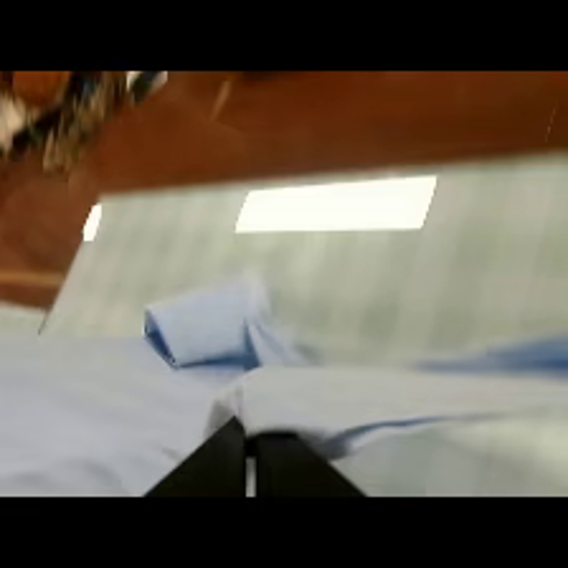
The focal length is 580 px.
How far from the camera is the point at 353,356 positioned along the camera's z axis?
0.580 meters

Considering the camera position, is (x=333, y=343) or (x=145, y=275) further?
(x=145, y=275)

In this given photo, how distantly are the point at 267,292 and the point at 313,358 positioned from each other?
116 millimetres

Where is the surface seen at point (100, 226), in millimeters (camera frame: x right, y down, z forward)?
(-246, -151, 980)

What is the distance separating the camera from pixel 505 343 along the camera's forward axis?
0.500 metres

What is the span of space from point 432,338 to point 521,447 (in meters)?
0.137

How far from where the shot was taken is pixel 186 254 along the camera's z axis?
0.807 m

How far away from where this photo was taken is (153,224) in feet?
2.912

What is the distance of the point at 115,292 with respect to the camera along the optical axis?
2.835 feet

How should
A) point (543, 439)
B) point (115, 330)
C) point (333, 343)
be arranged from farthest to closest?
point (115, 330), point (333, 343), point (543, 439)

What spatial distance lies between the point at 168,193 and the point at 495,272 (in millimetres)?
531

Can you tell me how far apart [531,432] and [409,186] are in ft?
0.976

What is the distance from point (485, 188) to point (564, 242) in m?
0.096

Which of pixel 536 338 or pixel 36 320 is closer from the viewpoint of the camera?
pixel 536 338

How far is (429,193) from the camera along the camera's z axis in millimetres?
605

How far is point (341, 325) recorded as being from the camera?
60.4 centimetres

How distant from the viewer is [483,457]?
1.441ft

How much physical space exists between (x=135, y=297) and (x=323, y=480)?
71.7cm

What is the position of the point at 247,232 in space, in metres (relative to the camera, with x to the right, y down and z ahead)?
(0.001, -0.109, 0.750)

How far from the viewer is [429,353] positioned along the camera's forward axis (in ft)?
1.759

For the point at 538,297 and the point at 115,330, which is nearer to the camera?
the point at 538,297

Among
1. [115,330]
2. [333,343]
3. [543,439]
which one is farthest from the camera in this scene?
[115,330]

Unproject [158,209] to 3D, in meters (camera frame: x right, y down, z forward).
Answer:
(-0.136, -0.166, 0.900)
